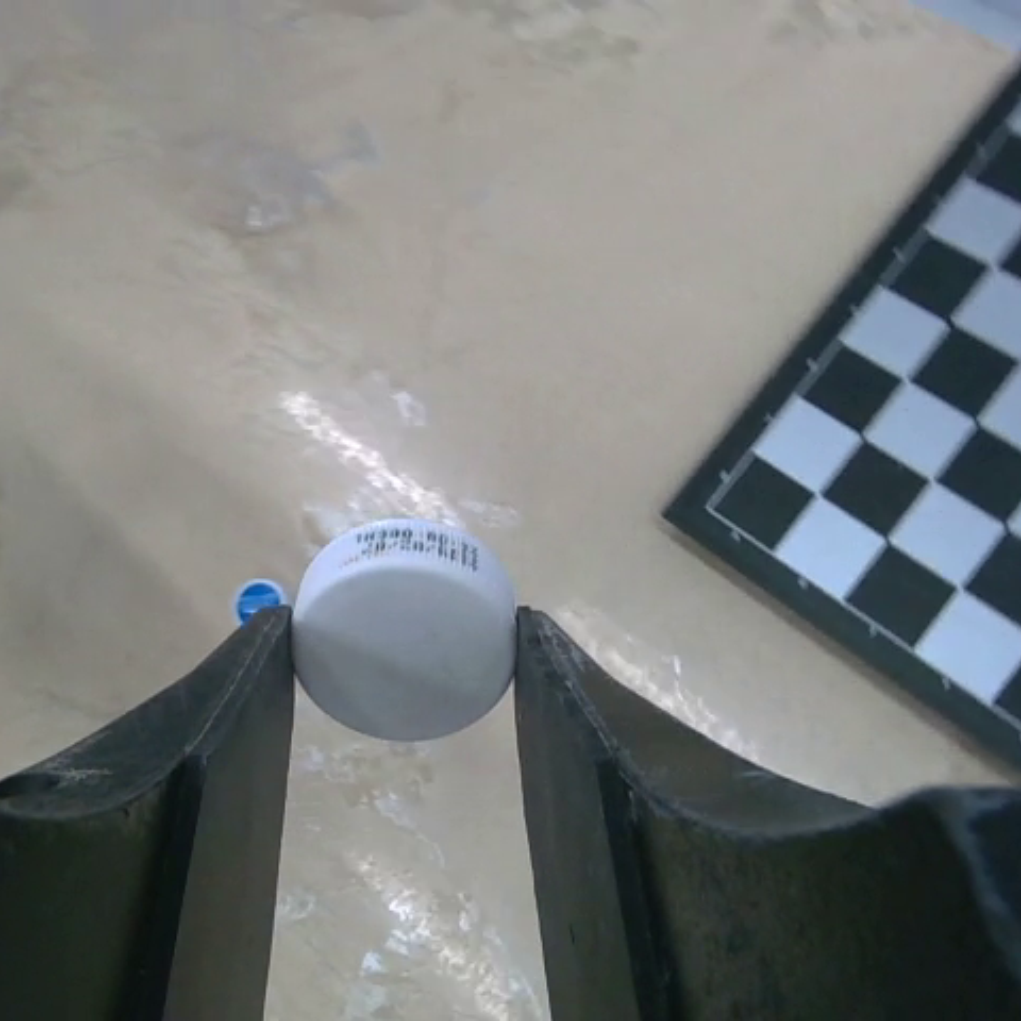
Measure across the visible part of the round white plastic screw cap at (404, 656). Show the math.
Physical size ~ 3.9 cm
Opposite edges: (404, 520), (404, 741)
Size in pixels = 741 - 520 = 221 px
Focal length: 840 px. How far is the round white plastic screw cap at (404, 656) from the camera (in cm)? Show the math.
Distance from the camera = focal length * physical size / size in pixels = 840 * 3.9 / 221 = 14.8 cm
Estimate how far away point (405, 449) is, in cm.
45.0
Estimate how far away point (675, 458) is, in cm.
42.3
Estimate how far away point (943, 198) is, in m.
0.410
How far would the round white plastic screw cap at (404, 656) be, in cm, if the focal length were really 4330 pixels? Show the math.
Distance from the camera = focal length * physical size / size in pixels = 4330 * 3.9 / 221 = 76.4 cm
